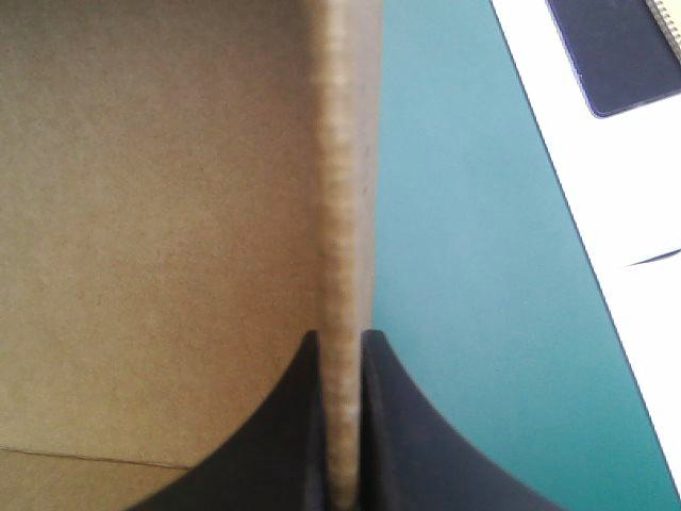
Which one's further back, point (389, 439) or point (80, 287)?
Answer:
Point (80, 287)
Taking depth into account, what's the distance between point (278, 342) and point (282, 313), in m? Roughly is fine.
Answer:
Roughly 0.01 m
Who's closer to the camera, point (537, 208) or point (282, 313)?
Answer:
Point (282, 313)
